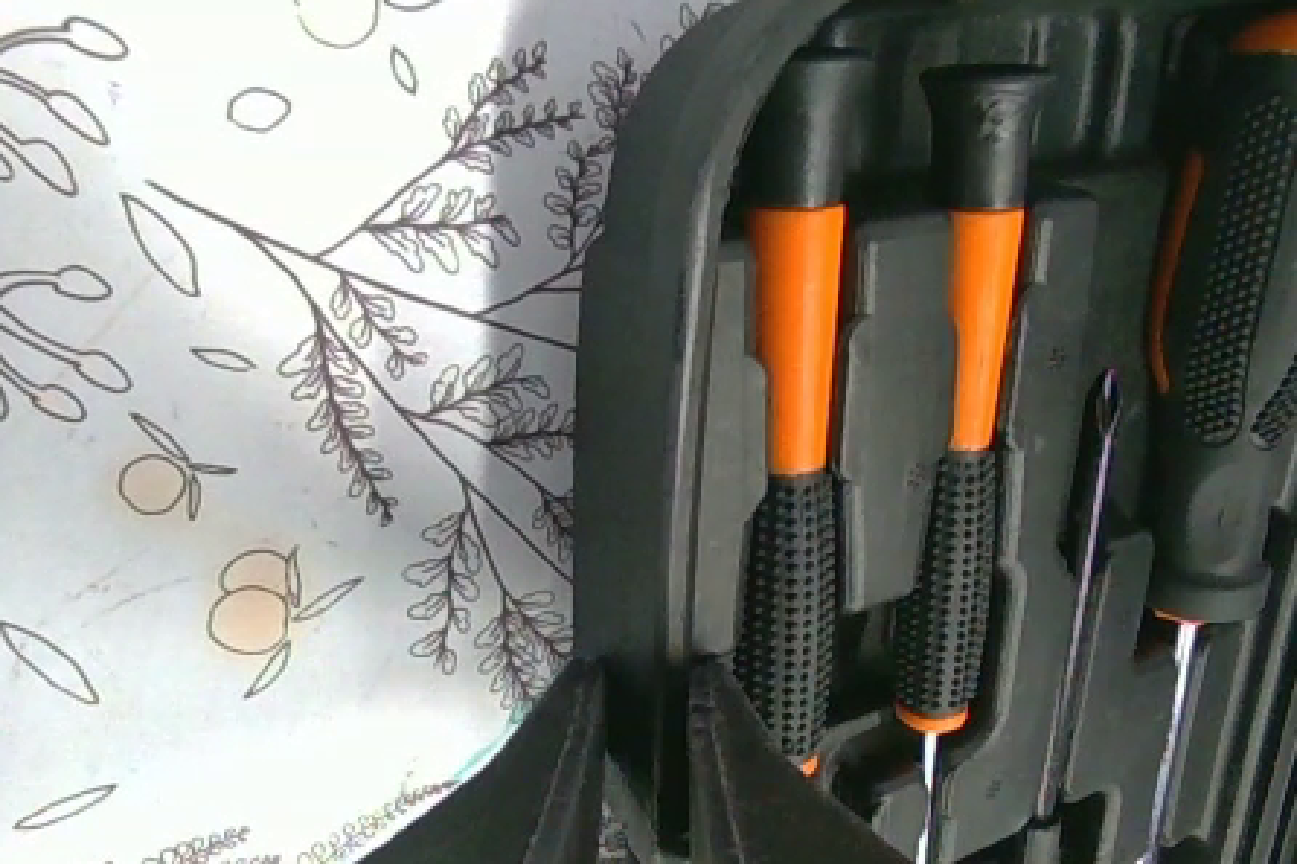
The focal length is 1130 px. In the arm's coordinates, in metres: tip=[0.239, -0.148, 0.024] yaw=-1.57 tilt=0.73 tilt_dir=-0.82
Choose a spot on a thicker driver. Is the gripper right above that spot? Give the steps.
Thicker driver: at (1260, 266)
Going straight down, the gripper lands at: (578, 634)
Error right in the image ≈ 0.095 m
Error up in the image ≈ 0.049 m
Image right, in the arm's axes = (cos(yaw), sin(yaw)) = (cos(-1.57), sin(-1.57)) = (0.001, -1.000)
Image up, in the arm's axes = (-sin(yaw), cos(yaw)) = (1.000, 0.001)
Move = error right * image right + error up * image up = 0.095 * (0.001, -1.000) + 0.049 * (1.000, 0.001) = (0.049, -0.095) m
Target = tip + move = (0.239, -0.148) + (0.049, -0.095) = (0.288, -0.243) m
Length of the move = sqrt(0.049^2 + (-0.095)^2) = 0.107 m
Lined up (within 0.02 m)? 0.107 >= 0.02, so no
